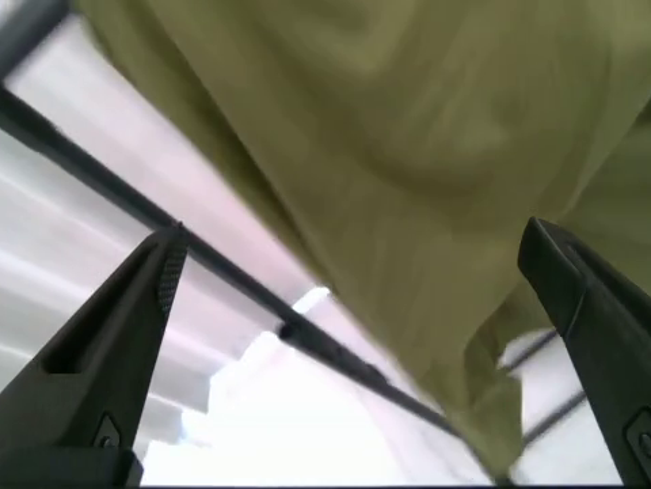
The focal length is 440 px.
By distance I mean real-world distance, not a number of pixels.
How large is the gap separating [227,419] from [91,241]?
780 mm

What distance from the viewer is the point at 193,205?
116.1 centimetres

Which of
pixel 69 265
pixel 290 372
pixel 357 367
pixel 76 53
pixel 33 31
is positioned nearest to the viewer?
pixel 33 31

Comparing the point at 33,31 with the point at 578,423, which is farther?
the point at 578,423

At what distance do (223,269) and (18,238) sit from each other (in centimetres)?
76.9

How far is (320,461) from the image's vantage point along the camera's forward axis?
1237 millimetres

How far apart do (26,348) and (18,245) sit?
30.7 centimetres

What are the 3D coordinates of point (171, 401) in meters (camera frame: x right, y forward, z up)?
(-0.507, 1.432, -0.514)

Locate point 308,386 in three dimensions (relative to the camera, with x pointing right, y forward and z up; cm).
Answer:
(-5.5, 137.8, -44.4)

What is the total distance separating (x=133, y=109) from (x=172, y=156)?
0.475ft

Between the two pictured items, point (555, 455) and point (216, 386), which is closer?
point (555, 455)

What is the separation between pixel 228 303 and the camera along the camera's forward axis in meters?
1.314

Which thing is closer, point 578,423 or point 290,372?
point 578,423

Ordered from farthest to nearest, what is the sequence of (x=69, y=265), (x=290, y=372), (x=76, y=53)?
(x=290, y=372) > (x=69, y=265) > (x=76, y=53)

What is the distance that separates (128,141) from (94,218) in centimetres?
18.9

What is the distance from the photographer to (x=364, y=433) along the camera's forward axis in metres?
1.213

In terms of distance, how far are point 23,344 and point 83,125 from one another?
59.2 cm

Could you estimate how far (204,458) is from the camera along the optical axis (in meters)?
1.448

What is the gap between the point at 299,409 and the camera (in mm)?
1357

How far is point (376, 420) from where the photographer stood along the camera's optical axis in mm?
1215

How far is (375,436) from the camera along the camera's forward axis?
1193 millimetres

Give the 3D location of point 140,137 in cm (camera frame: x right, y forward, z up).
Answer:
(-42.3, 99.6, 24.2)

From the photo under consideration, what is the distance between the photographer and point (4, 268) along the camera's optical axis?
988mm
